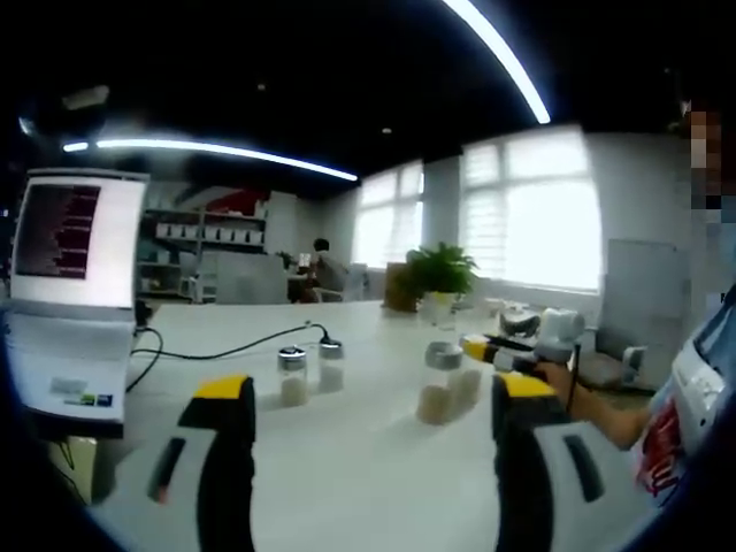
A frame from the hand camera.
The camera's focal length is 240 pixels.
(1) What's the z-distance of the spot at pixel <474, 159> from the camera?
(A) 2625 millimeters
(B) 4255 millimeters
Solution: (A)
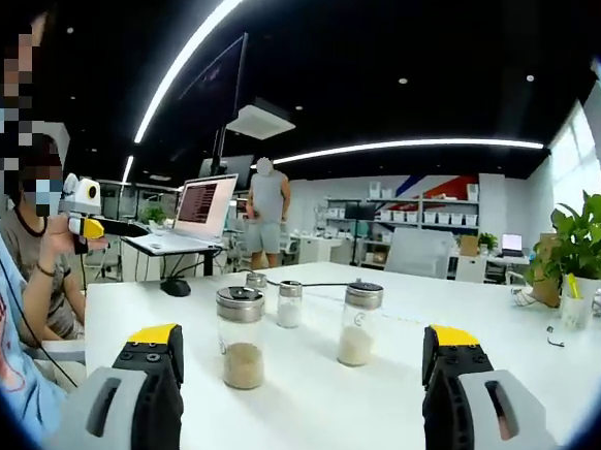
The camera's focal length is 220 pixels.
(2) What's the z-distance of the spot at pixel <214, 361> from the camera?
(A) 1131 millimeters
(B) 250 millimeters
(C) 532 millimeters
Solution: (B)
